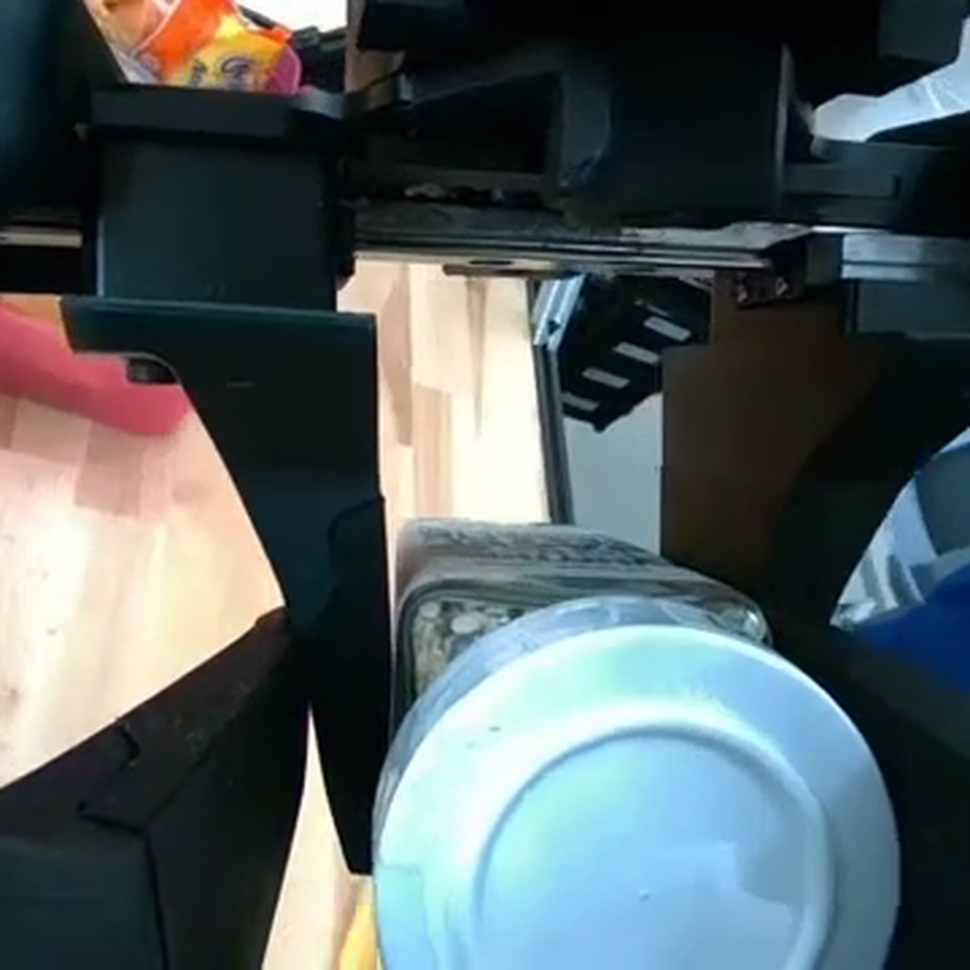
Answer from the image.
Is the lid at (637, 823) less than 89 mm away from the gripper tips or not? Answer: Yes.
